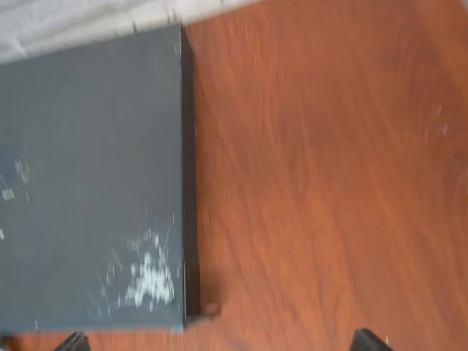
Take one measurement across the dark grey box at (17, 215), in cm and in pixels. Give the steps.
True size ≈ 28.1 cm
Opposite edges: (14, 63), (21, 331)
Size in the image = sqrt((21 - 14)^2 + (331 - 63)^2) = 268 px
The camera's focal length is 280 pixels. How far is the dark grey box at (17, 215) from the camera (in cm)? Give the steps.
Depth = focal length * true size / size in the image = 280 * 28.1 / 268 = 29.4 cm
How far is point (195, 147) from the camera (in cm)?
30.1
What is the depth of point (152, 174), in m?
0.252
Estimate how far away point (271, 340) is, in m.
0.235
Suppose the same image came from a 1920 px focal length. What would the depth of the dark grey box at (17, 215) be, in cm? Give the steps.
Depth = focal length * true size / size in the image = 1920 * 28.1 / 268 = 201.3 cm
